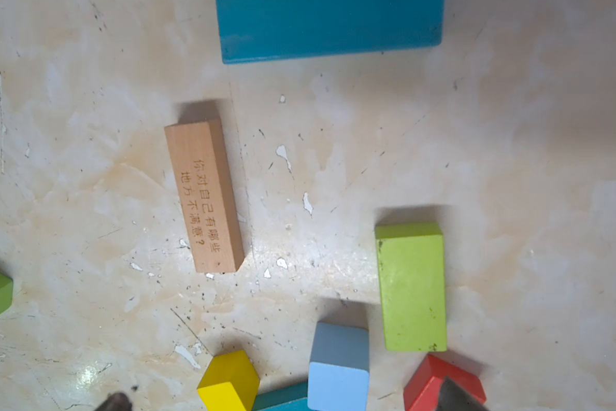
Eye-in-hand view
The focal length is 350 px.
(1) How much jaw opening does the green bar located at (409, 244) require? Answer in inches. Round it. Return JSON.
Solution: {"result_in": 1}
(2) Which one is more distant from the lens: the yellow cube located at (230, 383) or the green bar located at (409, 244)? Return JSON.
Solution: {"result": "yellow cube"}
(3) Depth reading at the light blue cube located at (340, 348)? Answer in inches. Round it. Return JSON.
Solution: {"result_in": 7}
